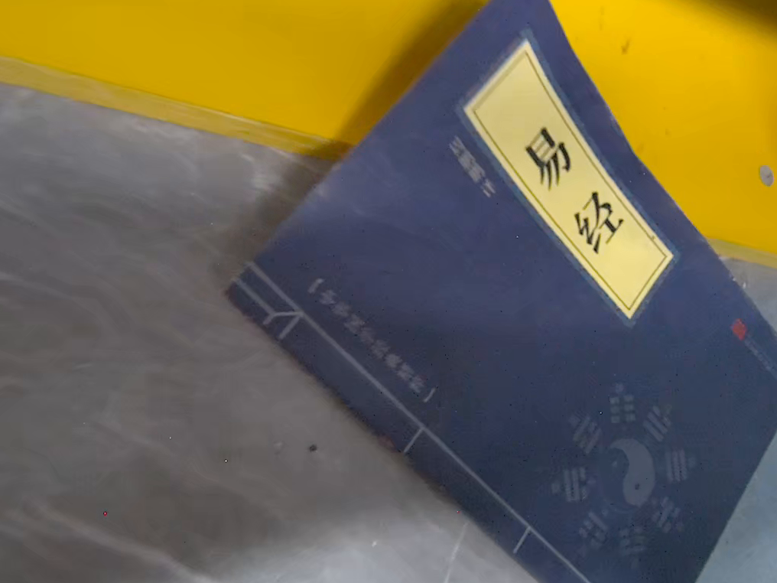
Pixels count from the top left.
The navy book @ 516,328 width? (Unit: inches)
Around 5.2 in, I'd say.
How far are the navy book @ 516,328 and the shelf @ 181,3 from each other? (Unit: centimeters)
It's about 13.5 cm.
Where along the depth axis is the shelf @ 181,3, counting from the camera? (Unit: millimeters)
It's roughly 150 mm from the lens.
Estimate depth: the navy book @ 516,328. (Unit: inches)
The navy book @ 516,328 sits about 6.6 in away.
